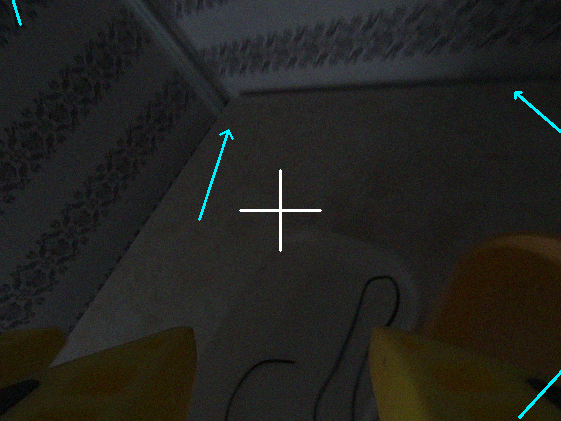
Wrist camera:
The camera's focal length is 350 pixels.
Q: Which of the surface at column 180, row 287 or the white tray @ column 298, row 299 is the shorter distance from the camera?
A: The white tray @ column 298, row 299 sits closer.
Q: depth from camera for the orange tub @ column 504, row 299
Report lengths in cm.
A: That's 28.7 cm.
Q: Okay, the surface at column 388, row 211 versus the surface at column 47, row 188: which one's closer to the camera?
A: The surface at column 388, row 211 is the nearer one.
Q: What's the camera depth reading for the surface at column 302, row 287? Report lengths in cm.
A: 38.6 cm, roughly.
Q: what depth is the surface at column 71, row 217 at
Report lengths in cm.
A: Somewhere near 58.4 cm.
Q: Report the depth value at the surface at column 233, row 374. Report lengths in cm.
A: Around 35.4 cm.
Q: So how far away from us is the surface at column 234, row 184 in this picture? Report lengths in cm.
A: It's roughly 55.6 cm from the lens.
